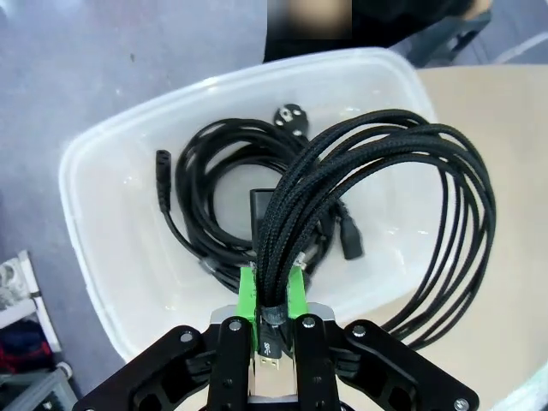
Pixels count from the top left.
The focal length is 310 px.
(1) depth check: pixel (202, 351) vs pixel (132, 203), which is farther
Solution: pixel (132, 203)
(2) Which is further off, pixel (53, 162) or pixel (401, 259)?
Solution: pixel (53, 162)
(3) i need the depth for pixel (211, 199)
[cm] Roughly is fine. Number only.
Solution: 32
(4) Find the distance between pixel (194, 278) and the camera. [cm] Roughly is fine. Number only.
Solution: 33
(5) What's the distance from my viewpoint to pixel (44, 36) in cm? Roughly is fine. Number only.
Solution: 112
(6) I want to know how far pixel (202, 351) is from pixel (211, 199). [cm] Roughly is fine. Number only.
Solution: 23
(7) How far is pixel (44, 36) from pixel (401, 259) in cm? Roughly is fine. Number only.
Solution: 184
